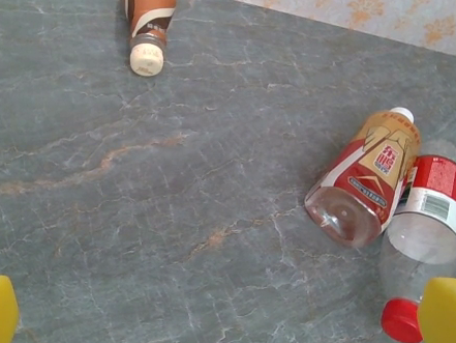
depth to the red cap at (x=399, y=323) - 12.1 in
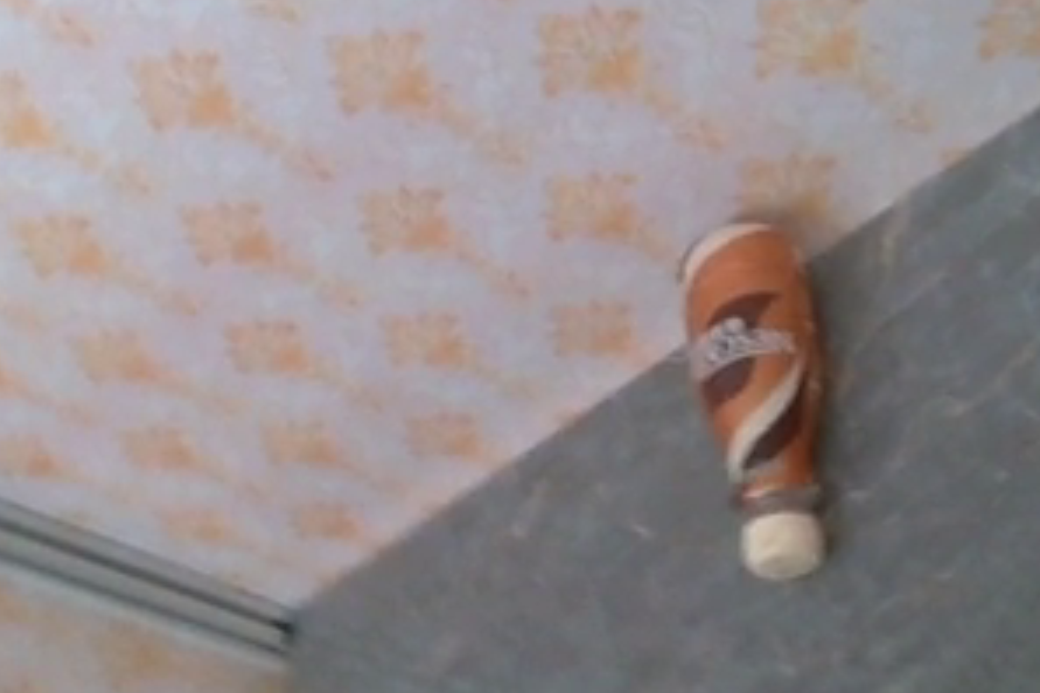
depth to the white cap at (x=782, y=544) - 22.7 in
